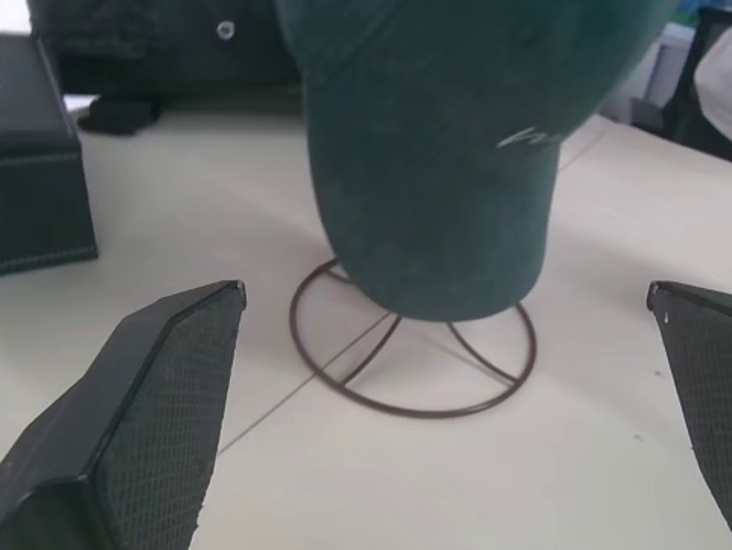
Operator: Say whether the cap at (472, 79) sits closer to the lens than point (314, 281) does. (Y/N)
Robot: Y
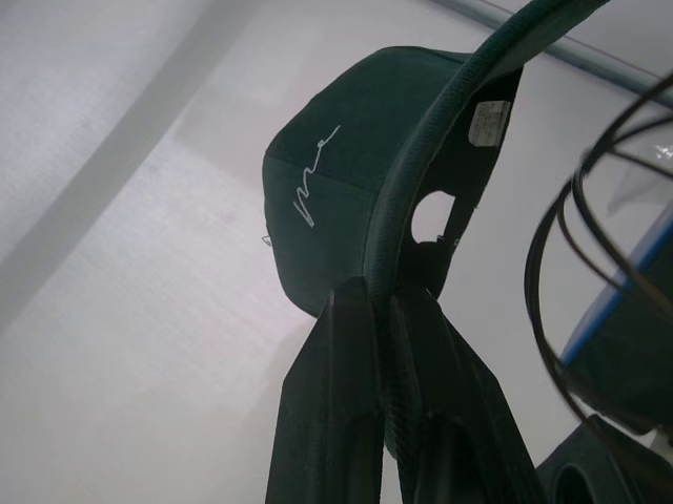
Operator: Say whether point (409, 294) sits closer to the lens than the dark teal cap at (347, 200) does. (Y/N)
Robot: Y
